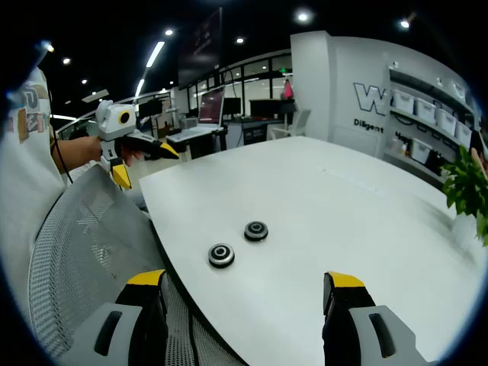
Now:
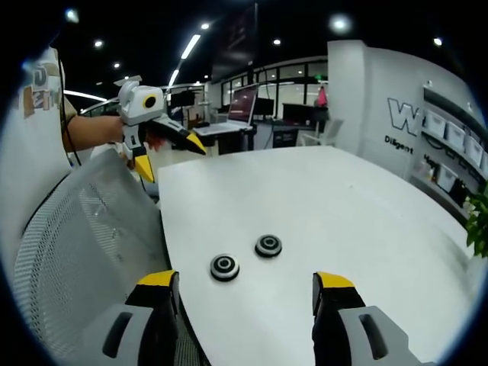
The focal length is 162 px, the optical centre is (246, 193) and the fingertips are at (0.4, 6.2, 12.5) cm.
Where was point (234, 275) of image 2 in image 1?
[230, 261]
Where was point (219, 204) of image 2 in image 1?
[204, 202]
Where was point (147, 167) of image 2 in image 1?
[124, 174]
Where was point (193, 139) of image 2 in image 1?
[166, 147]
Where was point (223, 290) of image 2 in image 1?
[223, 275]
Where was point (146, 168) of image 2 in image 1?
[123, 176]
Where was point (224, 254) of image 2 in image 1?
[219, 243]
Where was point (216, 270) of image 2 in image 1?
[214, 258]
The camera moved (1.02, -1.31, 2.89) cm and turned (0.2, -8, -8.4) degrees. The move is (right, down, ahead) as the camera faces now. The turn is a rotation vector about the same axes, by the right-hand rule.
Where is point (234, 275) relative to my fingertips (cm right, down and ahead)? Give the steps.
Match in image 1: (230, 261)
Lens distortion: too large to triangulate
Estimated depth ≈ 20.6 cm
Right of the camera ≈ -1.7 cm
Down from the camera ≈ 11.5 cm
From the fingertips = (right, down, depth) - fingertips = (-1.7, 11.5, 20.6) - (0.4, 6.2, 12.5) = (-2.1, 5.3, 8.1) cm
Between the fingers? no
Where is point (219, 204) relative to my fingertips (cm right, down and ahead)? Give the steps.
Match in image 1: (204, 202)
Lens distortion: small
Without the rotation = (204, 202) rotated by (-0.2, 8, 8.4) degrees = (226, 198)
Parallax in x = 226 - 219 = 7 px, too small to triangulate
Estimated depth ≈ 37.9 cm
Right of the camera ≈ -6.2 cm
Down from the camera ≈ 2.7 cm
From the fingertips = (right, down, depth) - fingertips = (-6.2, 2.7, 37.9) - (0.4, 6.2, 12.5) = (-6.6, -3.5, 25.4) cm
Between the fingers? no
